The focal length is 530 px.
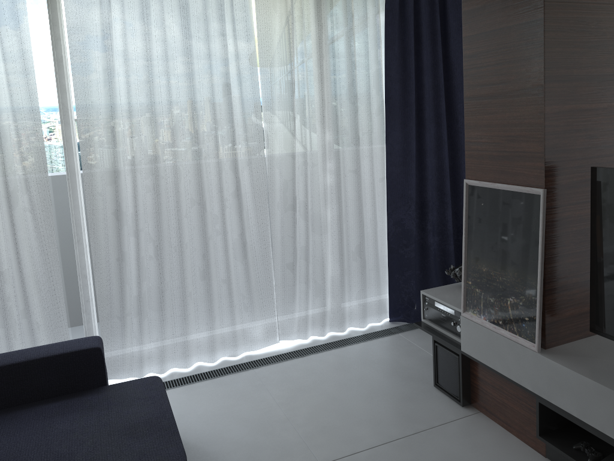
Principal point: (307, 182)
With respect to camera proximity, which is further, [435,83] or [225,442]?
[435,83]

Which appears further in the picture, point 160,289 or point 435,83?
point 435,83

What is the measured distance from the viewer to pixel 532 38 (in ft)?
7.16

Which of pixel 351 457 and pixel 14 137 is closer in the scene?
pixel 351 457

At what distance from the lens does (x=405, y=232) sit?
12.9ft

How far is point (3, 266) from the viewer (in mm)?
2994

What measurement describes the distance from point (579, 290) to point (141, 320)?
2429mm

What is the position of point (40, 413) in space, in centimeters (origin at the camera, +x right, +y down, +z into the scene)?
(-118, 102, 235)

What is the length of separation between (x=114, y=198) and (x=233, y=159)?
75 centimetres

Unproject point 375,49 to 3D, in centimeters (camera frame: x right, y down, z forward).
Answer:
(48, -94, 373)

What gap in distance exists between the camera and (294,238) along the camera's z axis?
3568 mm

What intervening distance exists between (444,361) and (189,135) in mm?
1978

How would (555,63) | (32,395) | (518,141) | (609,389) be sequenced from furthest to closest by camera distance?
(32,395) > (518,141) > (555,63) > (609,389)

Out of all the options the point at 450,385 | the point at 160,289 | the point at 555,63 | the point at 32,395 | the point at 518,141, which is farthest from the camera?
the point at 160,289

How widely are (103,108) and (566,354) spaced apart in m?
2.71

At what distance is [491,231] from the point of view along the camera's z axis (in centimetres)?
250

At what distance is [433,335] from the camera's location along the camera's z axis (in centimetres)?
296

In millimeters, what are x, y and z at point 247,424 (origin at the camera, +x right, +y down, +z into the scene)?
(-310, 1249, 2749)

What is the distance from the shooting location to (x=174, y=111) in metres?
3.23

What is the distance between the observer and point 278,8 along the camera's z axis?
346cm

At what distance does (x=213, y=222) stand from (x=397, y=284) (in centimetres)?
148

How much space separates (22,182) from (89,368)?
3.74 feet

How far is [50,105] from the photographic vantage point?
10.2 feet
